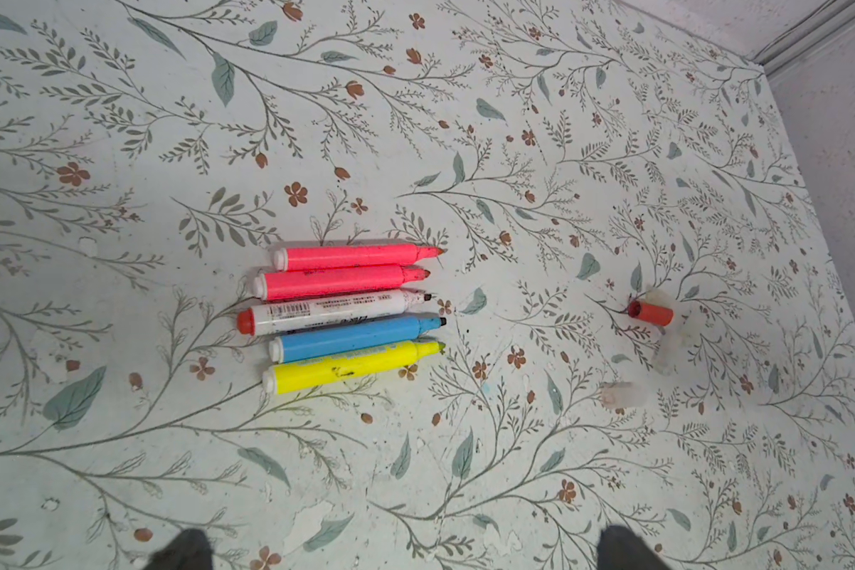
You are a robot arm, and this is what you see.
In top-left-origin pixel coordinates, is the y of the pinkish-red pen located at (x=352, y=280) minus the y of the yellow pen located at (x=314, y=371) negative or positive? Negative.
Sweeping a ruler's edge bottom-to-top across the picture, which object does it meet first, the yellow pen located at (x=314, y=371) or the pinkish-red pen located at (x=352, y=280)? The yellow pen.
